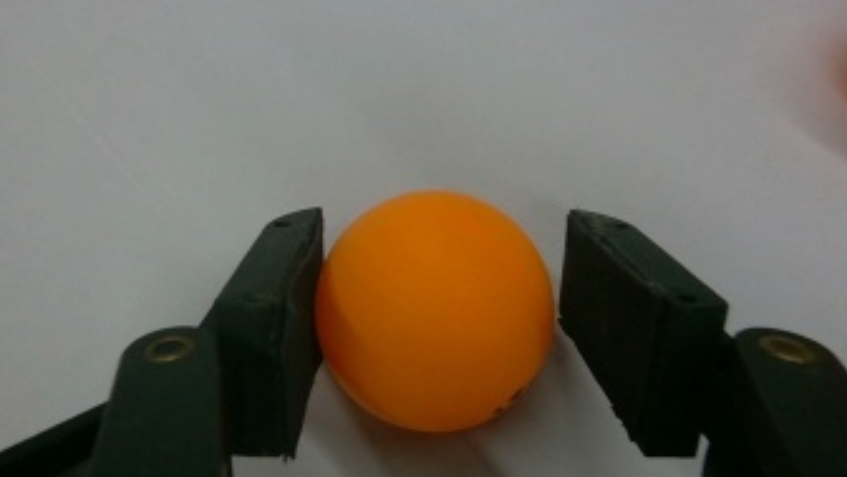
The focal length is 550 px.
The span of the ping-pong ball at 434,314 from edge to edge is 36 mm.
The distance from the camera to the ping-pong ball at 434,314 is 78 mm.
